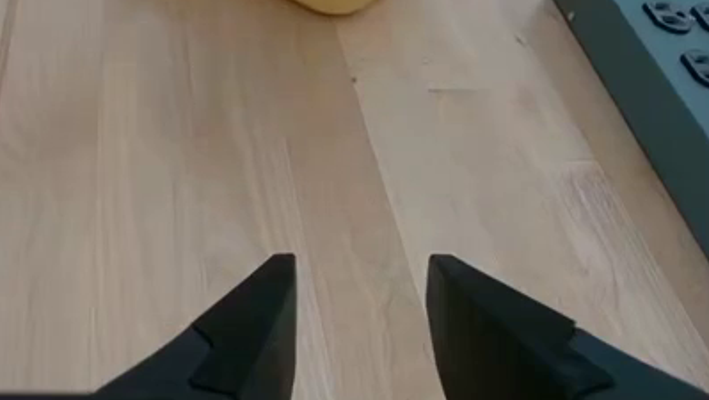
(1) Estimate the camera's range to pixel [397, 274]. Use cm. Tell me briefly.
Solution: It's 26.8 cm away.
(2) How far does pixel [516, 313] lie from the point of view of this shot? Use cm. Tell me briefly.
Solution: About 8.3 cm from the camera.
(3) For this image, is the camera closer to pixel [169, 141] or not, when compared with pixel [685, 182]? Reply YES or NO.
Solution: YES
